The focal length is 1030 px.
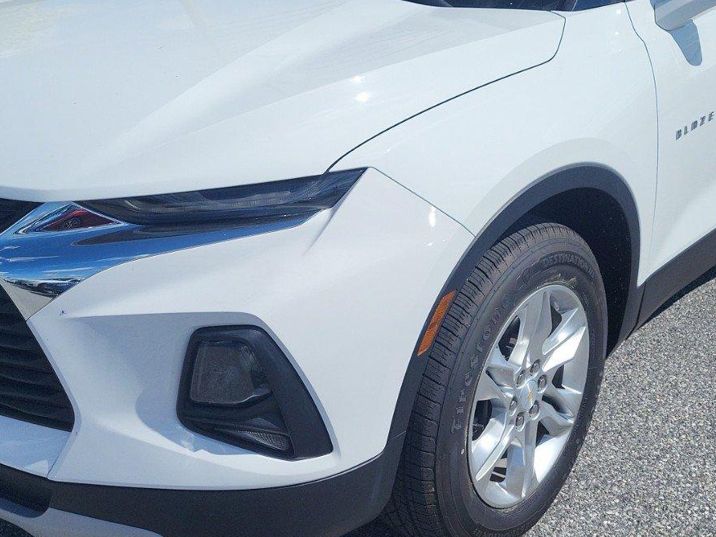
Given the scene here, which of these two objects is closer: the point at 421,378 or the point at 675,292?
the point at 421,378

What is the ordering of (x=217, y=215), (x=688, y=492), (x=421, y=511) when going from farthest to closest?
(x=688, y=492) → (x=421, y=511) → (x=217, y=215)

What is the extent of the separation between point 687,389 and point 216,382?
1967mm

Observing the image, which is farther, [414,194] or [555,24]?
[555,24]

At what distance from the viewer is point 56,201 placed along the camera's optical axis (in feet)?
5.90

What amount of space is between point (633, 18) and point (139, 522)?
1681mm

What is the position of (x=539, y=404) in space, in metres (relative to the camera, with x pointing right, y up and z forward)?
(0.42, -0.31, 2.46)

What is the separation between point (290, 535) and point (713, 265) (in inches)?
73.4

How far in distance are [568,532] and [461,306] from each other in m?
0.84

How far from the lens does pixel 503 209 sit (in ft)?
6.93

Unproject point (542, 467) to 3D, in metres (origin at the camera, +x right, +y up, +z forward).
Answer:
(0.44, -0.47, 2.52)

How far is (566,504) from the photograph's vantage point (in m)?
2.71

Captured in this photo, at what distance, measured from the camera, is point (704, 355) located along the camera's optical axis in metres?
3.53

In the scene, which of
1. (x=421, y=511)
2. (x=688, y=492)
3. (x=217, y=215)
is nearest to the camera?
(x=217, y=215)

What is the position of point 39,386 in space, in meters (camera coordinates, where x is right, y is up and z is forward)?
(-0.58, -0.21, 1.87)

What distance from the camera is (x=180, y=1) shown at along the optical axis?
107 inches

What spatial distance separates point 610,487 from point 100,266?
1606 mm

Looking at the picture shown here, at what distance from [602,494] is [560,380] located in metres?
0.40

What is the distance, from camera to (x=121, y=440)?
1832 mm

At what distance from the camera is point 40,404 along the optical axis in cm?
189

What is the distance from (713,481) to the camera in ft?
9.26

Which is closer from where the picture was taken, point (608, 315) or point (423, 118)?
point (423, 118)

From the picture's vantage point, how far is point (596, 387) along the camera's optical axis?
2.65 m
